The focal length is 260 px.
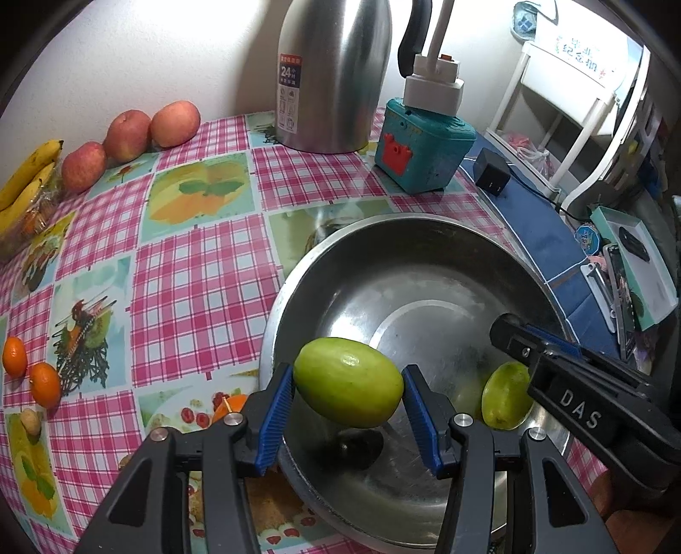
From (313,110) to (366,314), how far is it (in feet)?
0.732

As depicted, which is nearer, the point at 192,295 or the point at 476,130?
the point at 192,295

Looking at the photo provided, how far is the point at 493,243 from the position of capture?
0.192 metres

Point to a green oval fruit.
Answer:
(348, 382)

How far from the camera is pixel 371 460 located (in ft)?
0.415

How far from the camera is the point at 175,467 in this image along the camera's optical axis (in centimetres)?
5.7

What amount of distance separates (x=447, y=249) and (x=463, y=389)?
111 millimetres

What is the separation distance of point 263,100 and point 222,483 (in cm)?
45.3

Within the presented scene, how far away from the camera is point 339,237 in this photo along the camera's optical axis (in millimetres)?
167

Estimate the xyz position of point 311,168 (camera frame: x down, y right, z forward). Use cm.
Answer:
(-14.0, -3.6, 25.2)

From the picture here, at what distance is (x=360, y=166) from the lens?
268mm

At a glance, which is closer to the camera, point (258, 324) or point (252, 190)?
point (258, 324)

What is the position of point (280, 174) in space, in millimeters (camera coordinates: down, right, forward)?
(-128, -65, 239)

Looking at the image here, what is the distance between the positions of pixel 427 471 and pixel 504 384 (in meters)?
0.074

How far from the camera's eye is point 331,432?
0.136m

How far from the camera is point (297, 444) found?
0.371ft

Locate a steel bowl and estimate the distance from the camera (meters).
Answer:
(341, 256), 0.170 meters

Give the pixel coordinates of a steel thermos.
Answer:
(332, 73)

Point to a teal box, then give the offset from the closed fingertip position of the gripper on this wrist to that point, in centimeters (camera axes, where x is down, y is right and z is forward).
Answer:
(422, 147), offset (-17.5, 7.1, 7.3)

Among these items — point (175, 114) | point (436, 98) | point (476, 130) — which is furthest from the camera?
point (476, 130)

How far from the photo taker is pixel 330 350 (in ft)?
0.348
